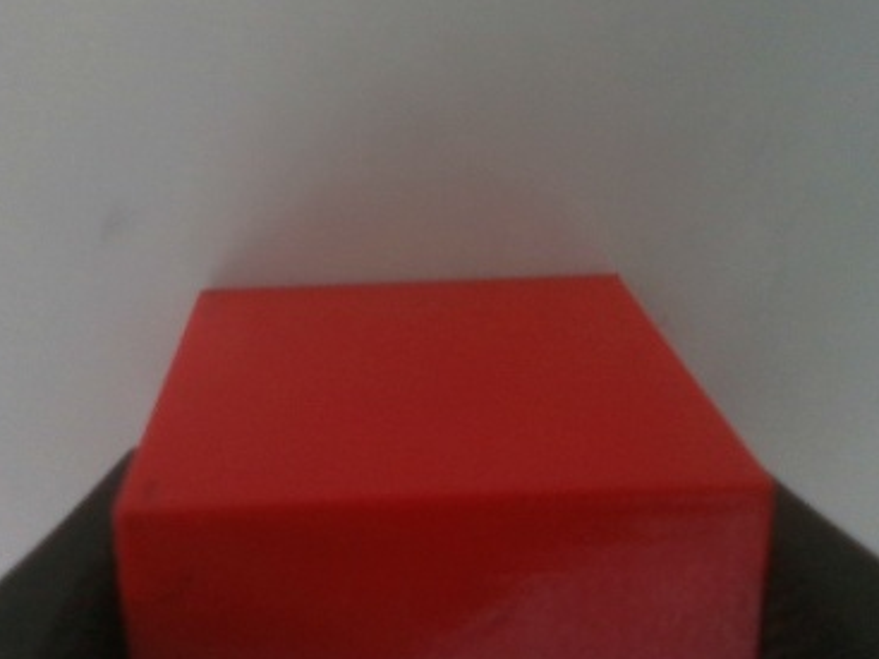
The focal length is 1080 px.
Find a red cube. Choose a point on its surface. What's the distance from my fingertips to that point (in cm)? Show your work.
Where the fingertips would meet: at (445, 520), depth ≈ 11.9 cm
Red cube: at (444, 497), depth ≈ 8.5 cm
Forward = object depth - fingertip depth = 8.5 - 11.9 = -3.4 cm
Right of the fingertips ≈ -0.1 cm
Down from the fingertips ≈ -1.0 cm
Distance = √(forward² + right² + down²) = √((-3.4)² + (-0.1)² + (-1.0)²) = 3.5 cm
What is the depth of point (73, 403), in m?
0.135
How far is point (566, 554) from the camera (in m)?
0.087
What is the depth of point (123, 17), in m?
0.122
